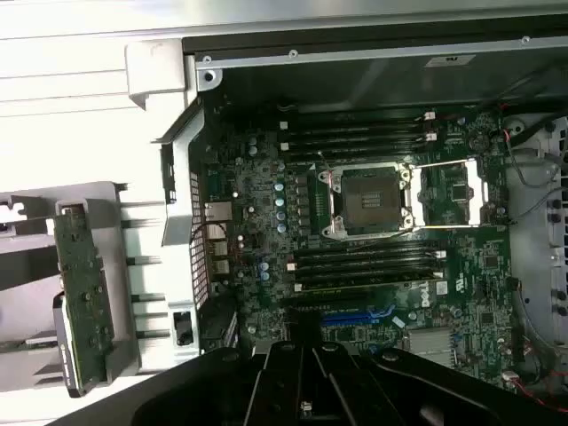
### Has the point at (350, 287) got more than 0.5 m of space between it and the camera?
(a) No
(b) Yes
a

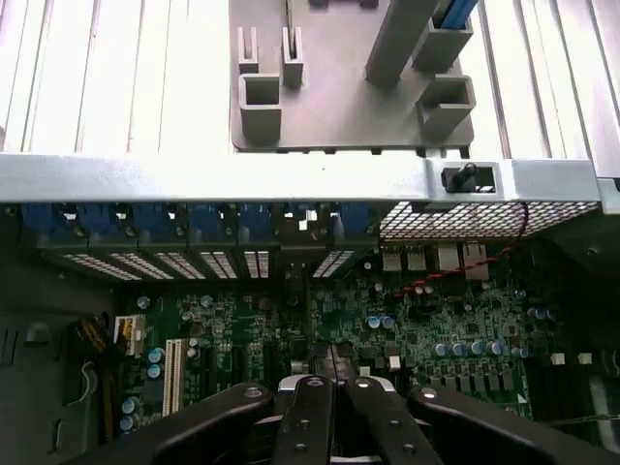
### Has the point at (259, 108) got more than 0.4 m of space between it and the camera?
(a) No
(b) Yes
a

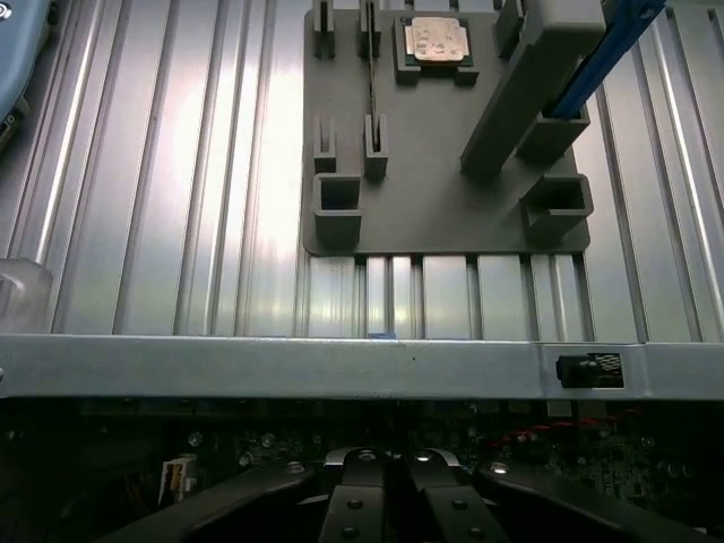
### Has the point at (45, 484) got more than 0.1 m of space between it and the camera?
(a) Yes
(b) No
a

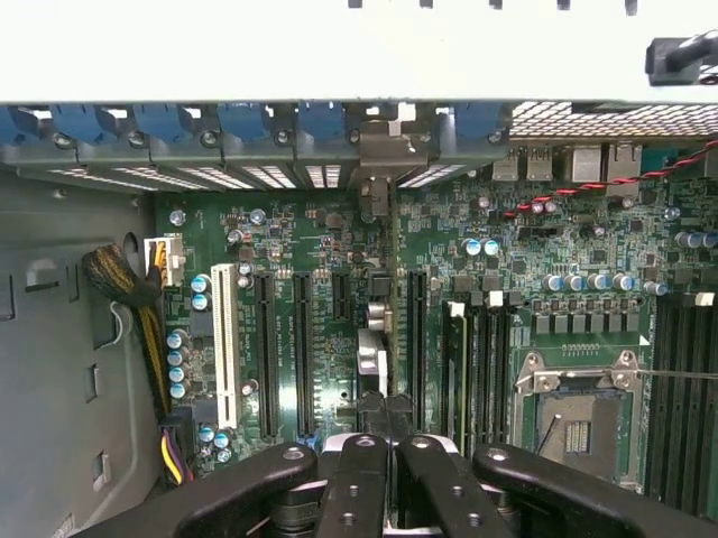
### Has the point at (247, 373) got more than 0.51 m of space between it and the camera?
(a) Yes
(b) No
b

